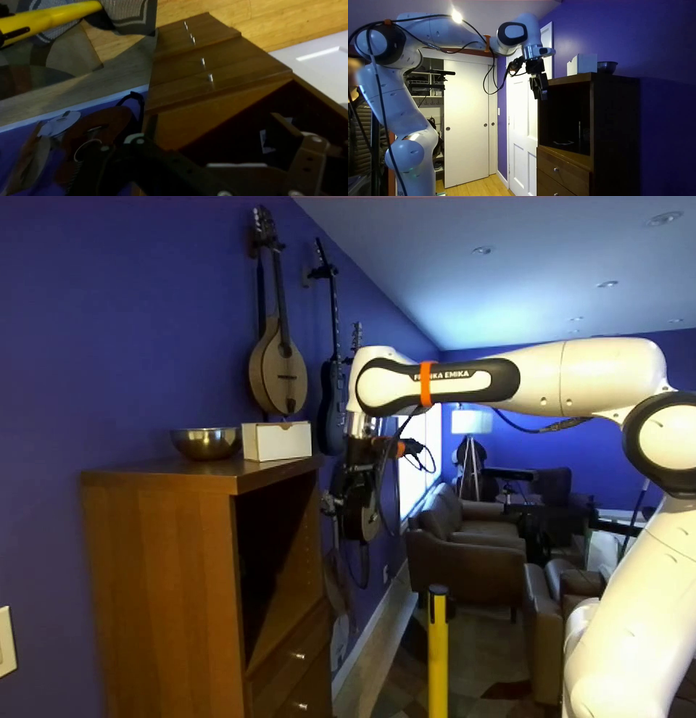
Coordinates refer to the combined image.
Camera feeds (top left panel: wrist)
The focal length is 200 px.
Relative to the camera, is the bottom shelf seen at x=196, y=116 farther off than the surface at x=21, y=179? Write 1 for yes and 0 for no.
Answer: 0
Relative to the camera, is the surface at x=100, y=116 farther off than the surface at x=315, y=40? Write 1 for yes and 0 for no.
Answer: 0
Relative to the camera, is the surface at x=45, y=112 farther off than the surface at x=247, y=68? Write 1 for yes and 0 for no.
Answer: 1
